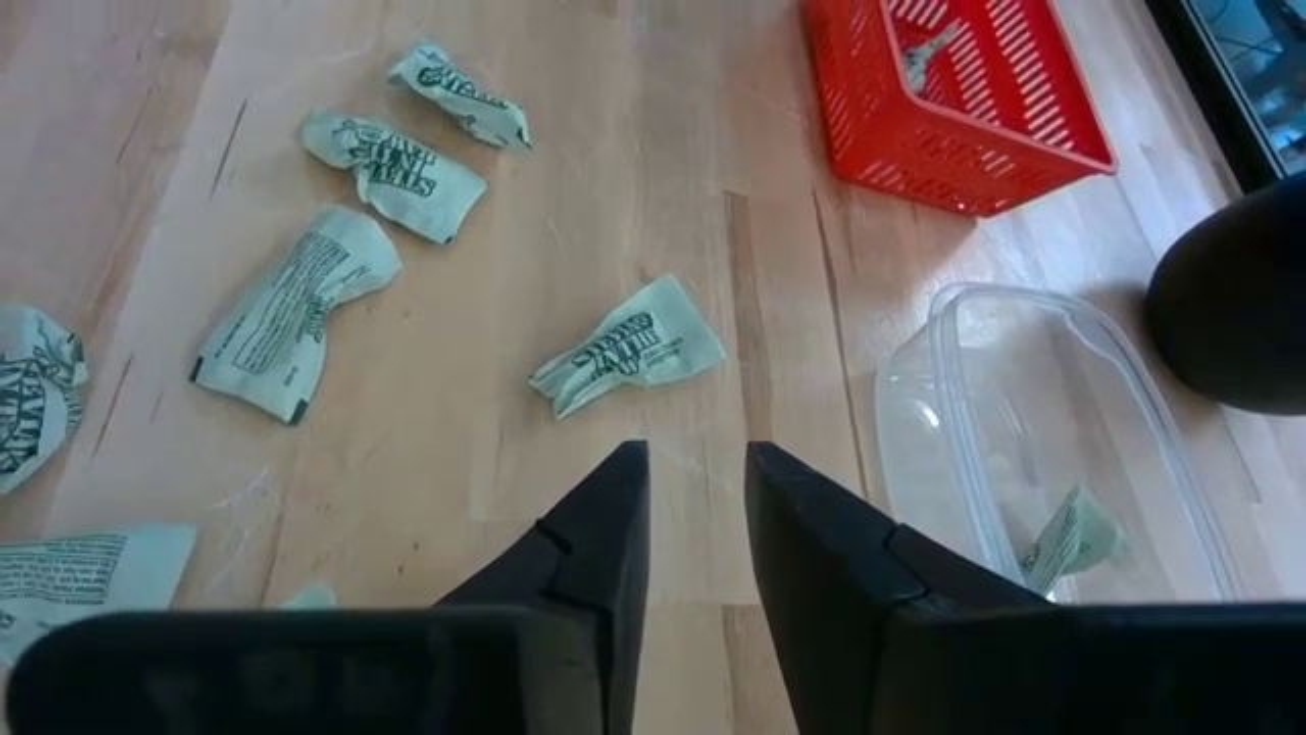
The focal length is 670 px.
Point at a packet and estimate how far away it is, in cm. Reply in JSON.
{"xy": [266, 348], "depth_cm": 16.9}
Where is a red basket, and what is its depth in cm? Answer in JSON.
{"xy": [968, 145], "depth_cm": 26.1}
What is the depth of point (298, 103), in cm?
20.8
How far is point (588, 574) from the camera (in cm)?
6.5
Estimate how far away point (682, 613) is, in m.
0.19
